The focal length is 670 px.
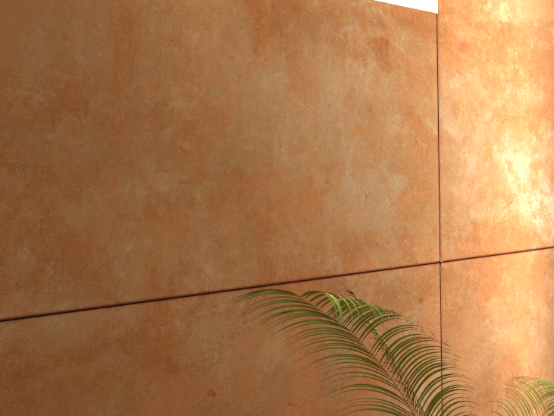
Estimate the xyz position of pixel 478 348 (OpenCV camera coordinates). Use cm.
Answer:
(62, 43, 206)

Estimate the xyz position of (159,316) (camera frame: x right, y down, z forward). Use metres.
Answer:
(-0.24, 0.22, 1.40)

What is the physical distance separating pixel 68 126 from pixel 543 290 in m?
1.69

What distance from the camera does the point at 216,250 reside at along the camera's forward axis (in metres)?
1.49

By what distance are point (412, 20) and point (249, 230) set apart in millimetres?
787

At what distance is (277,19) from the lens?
1.57 m

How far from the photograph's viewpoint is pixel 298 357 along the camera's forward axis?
1.63m

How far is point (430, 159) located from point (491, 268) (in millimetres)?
436

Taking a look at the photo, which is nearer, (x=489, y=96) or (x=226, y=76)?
(x=226, y=76)

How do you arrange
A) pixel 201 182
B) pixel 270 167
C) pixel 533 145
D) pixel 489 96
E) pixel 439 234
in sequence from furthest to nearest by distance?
pixel 533 145 > pixel 489 96 > pixel 439 234 > pixel 270 167 > pixel 201 182

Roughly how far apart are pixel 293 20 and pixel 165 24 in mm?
347

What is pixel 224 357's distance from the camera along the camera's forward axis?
1504mm

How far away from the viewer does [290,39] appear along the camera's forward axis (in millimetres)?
1598

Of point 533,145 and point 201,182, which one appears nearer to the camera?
point 201,182

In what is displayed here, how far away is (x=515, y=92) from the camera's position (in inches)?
84.8

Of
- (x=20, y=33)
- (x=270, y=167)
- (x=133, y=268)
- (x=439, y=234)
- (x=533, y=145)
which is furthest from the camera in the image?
(x=533, y=145)

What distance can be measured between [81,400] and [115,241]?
1.02 feet

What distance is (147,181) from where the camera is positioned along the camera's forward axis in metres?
1.38

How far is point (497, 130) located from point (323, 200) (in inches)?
29.6

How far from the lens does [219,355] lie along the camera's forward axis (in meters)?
1.50

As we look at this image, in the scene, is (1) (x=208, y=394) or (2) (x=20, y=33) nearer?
(2) (x=20, y=33)

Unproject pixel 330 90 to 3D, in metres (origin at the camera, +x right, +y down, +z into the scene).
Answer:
(0.13, -0.29, 1.68)

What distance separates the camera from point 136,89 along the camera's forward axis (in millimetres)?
1362
